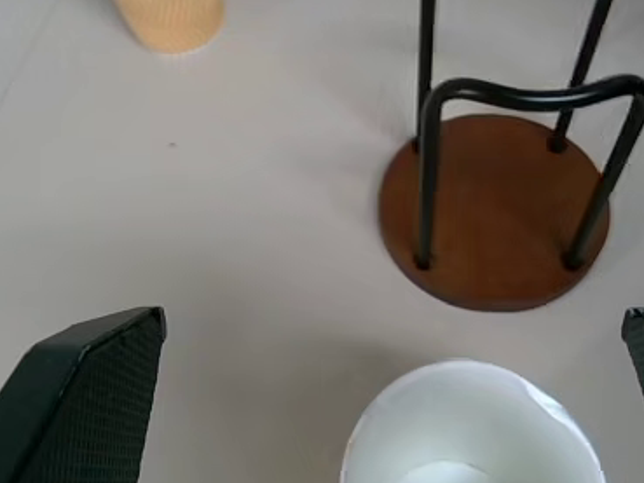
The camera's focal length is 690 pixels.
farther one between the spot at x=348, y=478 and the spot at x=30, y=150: spot at x=30, y=150
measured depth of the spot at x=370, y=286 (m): 0.317
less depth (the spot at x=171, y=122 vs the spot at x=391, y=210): spot at x=391, y=210
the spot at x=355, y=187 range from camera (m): 0.344
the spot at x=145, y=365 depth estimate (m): 0.097
